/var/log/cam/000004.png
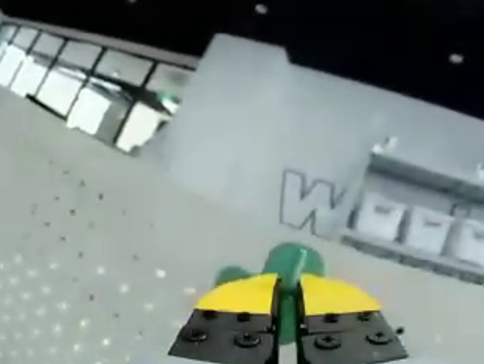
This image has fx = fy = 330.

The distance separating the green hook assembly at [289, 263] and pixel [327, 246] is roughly 0.07 m.
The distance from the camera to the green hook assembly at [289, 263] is 0.13 m.
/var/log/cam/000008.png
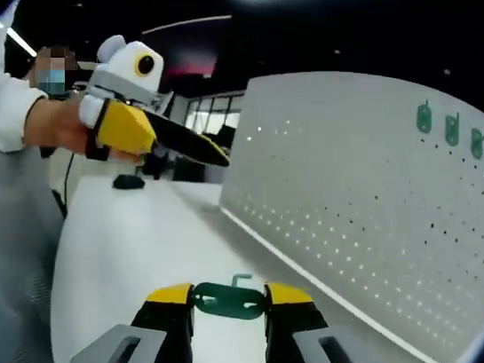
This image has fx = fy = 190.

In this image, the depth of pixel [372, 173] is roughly 0.23 m.
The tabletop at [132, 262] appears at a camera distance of 0.21 m.
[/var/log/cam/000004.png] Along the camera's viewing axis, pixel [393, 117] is 2.54 m out.
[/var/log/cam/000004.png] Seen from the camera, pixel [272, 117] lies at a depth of 2.80 m.
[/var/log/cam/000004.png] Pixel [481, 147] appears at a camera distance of 2.24 m.
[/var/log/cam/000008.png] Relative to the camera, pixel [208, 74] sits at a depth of 0.65 m.
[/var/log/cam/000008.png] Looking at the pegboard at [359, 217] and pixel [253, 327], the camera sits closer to pixel [253, 327].
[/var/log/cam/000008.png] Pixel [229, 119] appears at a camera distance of 4.93 m.
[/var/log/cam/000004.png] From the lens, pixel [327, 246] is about 0.19 m away.
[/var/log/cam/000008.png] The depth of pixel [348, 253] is 0.25 m.
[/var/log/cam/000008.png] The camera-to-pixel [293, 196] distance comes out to 0.34 m.
